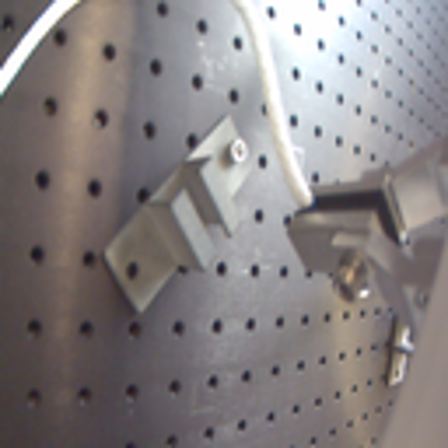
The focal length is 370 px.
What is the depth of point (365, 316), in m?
0.301
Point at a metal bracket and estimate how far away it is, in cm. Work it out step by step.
Position in the image: (169, 232)
Opposite edges: (126, 289), (247, 158)
Apparent size = √((247 − 126)² + (289 − 158)²) = 178 px
Actual size ≈ 8.9 cm
Distance = focal length × actual size ÷ apparent size = 370 × 8.9 ÷ 178 = 18.5 cm
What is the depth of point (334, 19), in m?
0.264
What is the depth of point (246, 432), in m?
0.225
